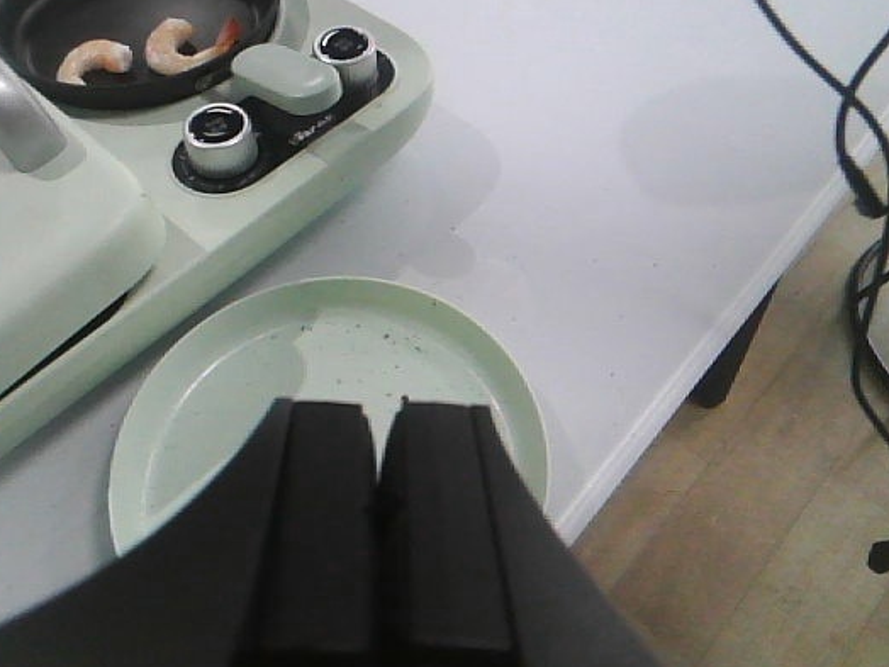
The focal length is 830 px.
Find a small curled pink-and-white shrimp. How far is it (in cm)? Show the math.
Location: (94, 60)
Edges: (57, 70), (129, 49)
Span in pixels = sqrt((129 - 57)^2 + (70 - 49)^2) = 75 px
True span ≈ 4.1 cm
Depth = focal length * true span / span in pixels = 830 * 4.1 / 75 = 45.4 cm
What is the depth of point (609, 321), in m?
0.414
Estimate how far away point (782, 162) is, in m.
0.478
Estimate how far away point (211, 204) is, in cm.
39.0
